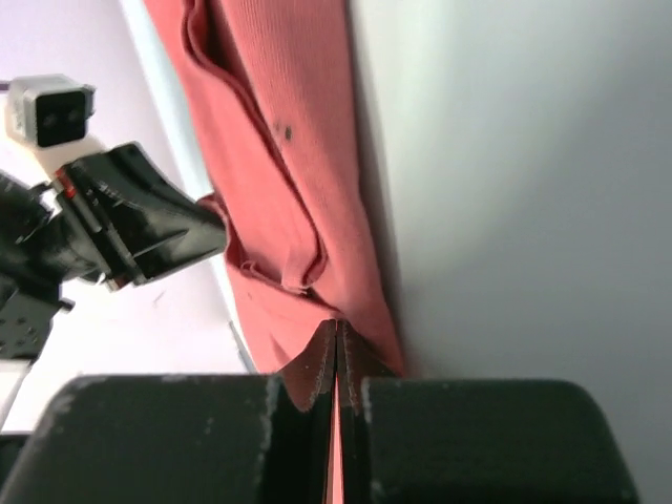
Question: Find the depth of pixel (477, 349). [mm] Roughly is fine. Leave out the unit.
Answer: 136

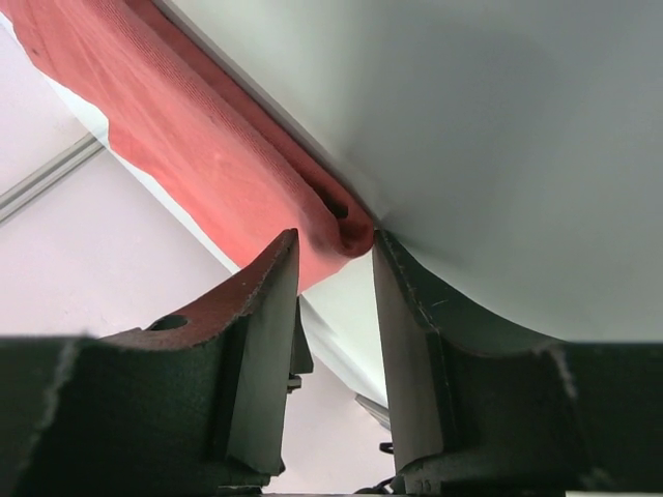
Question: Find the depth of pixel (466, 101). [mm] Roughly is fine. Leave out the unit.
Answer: 90

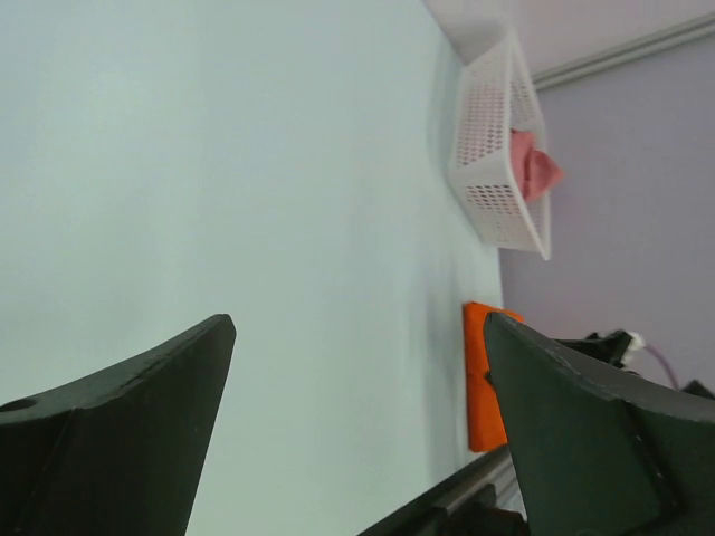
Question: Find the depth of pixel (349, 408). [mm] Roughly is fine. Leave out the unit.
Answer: 396

